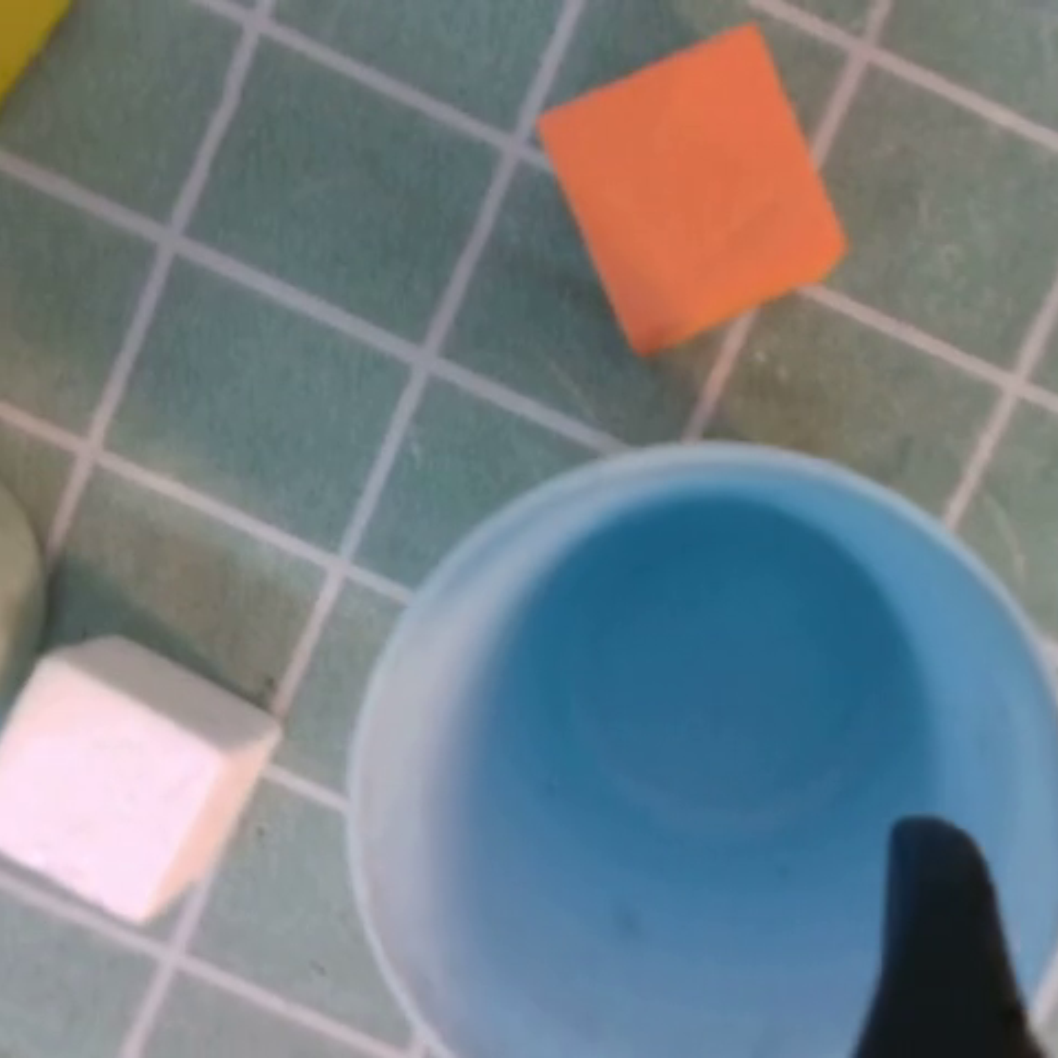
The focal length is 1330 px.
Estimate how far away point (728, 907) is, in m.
0.205
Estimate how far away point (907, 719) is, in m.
0.219
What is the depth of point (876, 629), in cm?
22.9
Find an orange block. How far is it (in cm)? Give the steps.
Location: (693, 184)
Opposite edges: (642, 69), (747, 312)
Size in the image = sqrt((747 - 642)^2 + (312 - 69)^2) = 265 px
Physical size: about 3.8 cm
Depth = focal length * physical size / size in the image = 1330 * 3.8 / 265 = 19.1 cm
